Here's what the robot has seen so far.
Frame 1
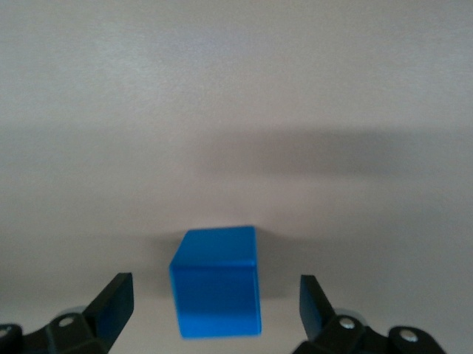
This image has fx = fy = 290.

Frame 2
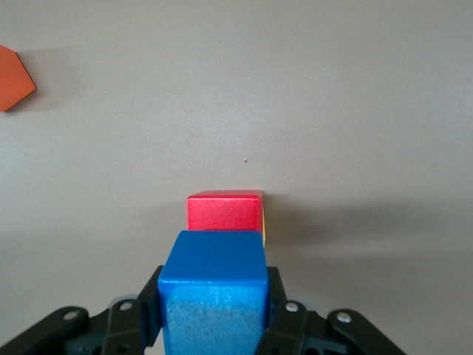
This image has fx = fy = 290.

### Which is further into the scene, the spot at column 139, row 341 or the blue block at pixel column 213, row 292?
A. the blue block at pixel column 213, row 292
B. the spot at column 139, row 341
A

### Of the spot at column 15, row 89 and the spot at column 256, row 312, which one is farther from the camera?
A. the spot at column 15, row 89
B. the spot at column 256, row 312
A

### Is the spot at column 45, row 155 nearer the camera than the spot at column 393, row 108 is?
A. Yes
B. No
B

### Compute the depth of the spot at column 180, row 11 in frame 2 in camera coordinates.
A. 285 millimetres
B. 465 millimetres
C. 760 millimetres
A

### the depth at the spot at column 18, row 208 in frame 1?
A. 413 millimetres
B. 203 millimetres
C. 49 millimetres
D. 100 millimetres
B

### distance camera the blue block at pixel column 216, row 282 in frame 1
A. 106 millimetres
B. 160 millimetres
B

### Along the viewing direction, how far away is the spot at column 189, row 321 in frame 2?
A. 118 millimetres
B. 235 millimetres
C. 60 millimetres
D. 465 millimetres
A

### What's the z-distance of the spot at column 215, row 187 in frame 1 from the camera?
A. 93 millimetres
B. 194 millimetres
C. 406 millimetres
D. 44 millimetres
B

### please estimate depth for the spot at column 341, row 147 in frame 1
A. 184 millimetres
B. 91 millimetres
A

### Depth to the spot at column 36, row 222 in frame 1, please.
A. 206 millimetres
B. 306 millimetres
A

